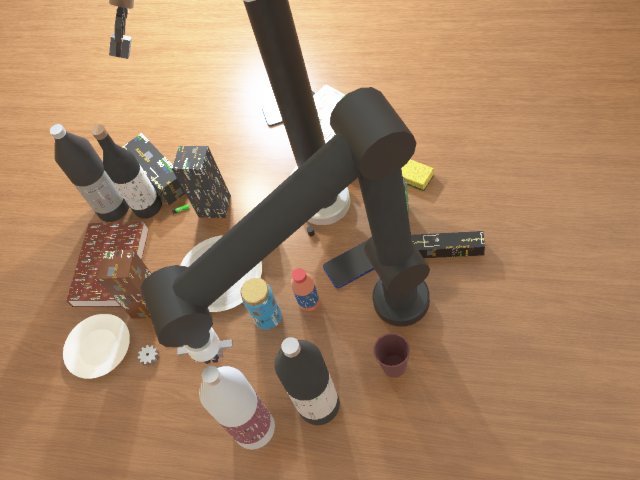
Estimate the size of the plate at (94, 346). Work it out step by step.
Real size ~ 15.5 cm
Endpoints: (70, 371), (121, 320)
Size in the image = sqrt((121 - 70)**2 + (371 - 320)**2) = 72 px
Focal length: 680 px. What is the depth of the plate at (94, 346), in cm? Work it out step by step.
Depth = focal length * real size / size in the image = 680 * 15.5 / 72 = 146.4 cm
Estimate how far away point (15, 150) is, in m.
1.941
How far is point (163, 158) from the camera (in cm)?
174.7
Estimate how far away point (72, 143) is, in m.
1.538
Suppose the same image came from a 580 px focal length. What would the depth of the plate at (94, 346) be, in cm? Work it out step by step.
Depth = focal length * real size / size in the image = 580 * 15.5 / 72 = 124.9 cm
